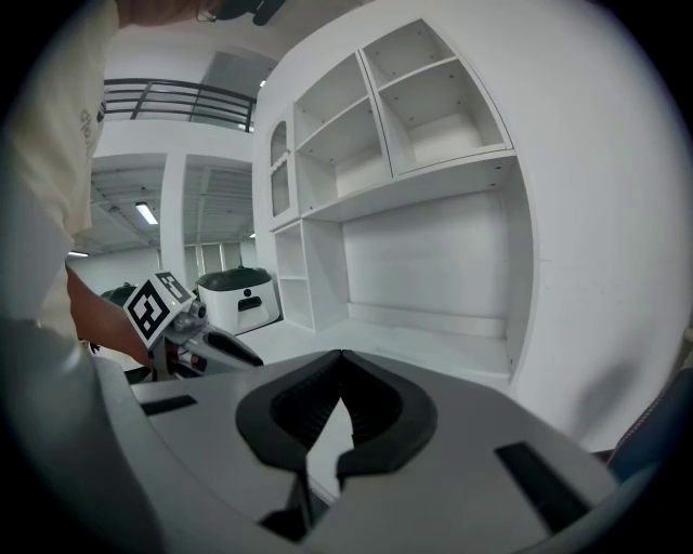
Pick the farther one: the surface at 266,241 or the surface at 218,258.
surface at 218,258
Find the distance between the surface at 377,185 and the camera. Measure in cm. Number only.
41.3
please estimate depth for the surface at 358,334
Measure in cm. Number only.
65.2
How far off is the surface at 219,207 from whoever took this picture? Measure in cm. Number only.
302.5
